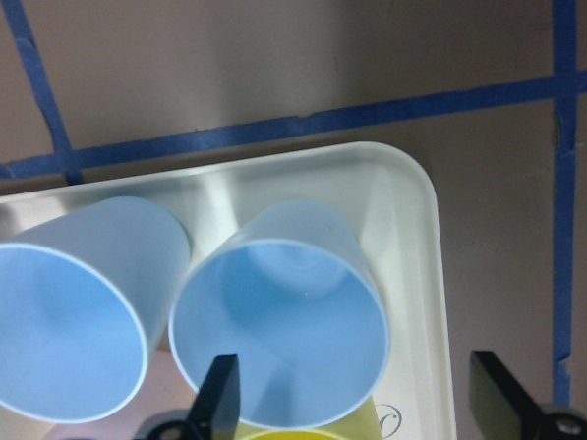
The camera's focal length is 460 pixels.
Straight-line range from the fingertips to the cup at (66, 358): 12 cm.
